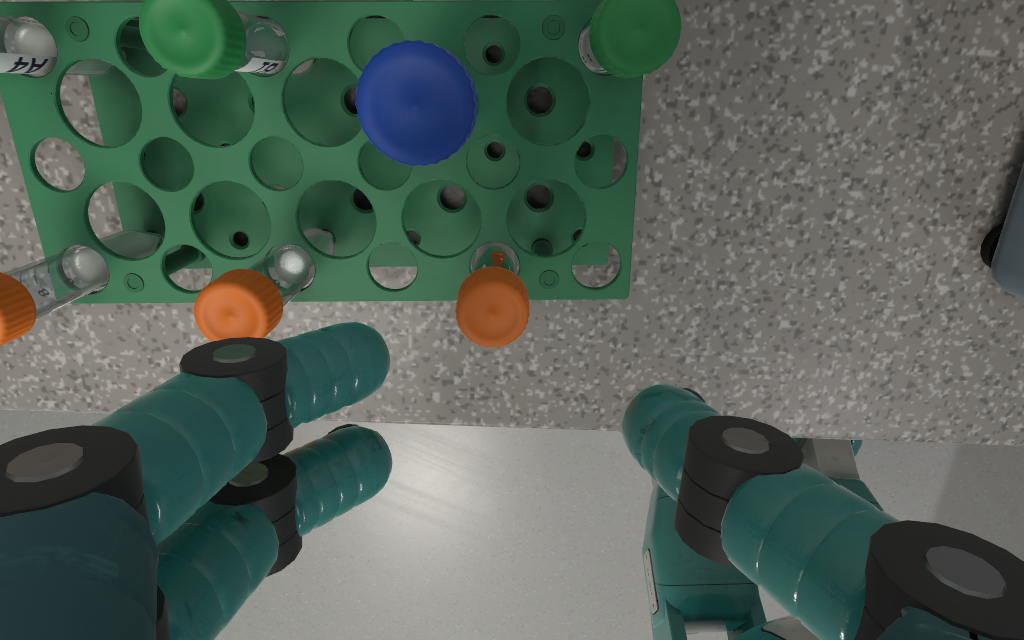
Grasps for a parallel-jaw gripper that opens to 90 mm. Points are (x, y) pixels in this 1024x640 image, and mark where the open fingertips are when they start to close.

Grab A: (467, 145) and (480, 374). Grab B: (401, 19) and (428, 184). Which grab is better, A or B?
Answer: B

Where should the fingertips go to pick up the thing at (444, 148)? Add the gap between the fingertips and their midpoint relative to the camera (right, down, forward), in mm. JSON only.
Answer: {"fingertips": [[413, 7], [444, 191]], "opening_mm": 50, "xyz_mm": [-24, -63, 180]}

